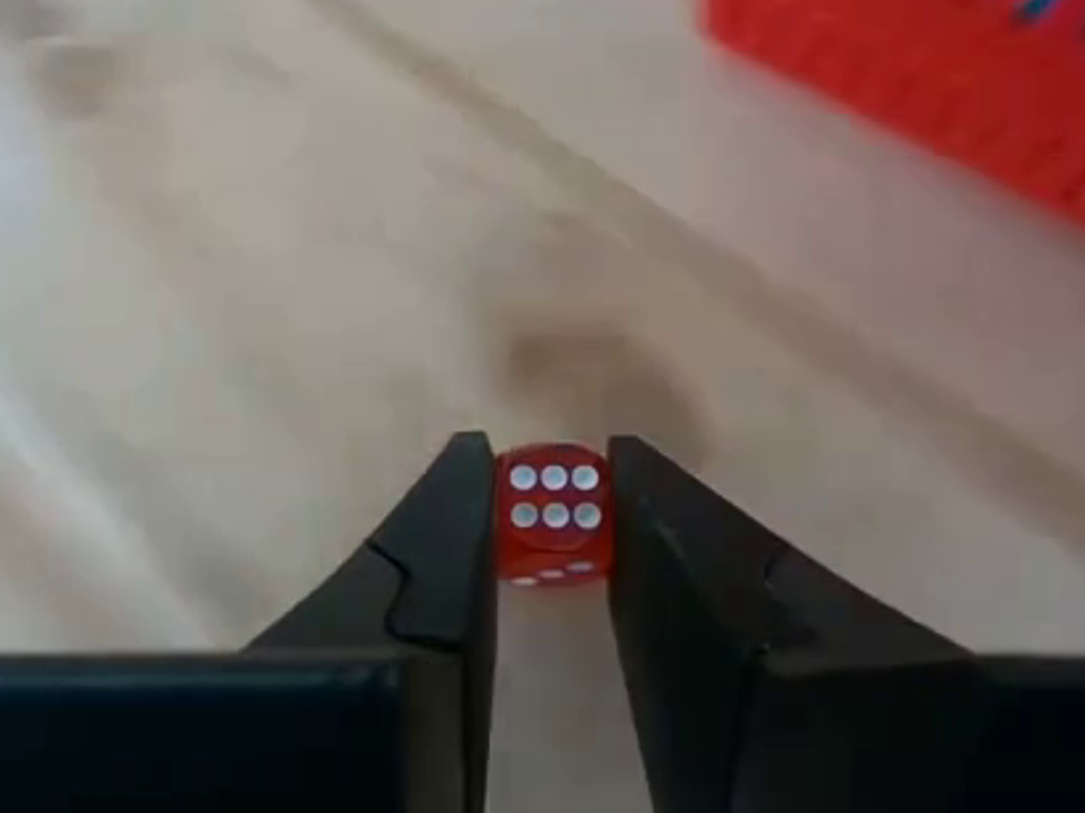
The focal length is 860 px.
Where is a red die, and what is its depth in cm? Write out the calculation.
Location: (554, 478)
Edge pixels: (550, 446), (558, 584)
Apparent size = sqrt((558 - 550)^2 + (584 - 446)^2) = 138 px
Physical size ≈ 1.7 cm
Depth = focal length * physical size / apparent size = 860 * 1.7 / 138 = 10.6 cm
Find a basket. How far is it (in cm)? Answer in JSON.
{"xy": [1046, 9], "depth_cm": 10.3}
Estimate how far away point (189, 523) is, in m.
0.116
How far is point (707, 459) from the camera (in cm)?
12.0
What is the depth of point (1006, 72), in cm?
11.5
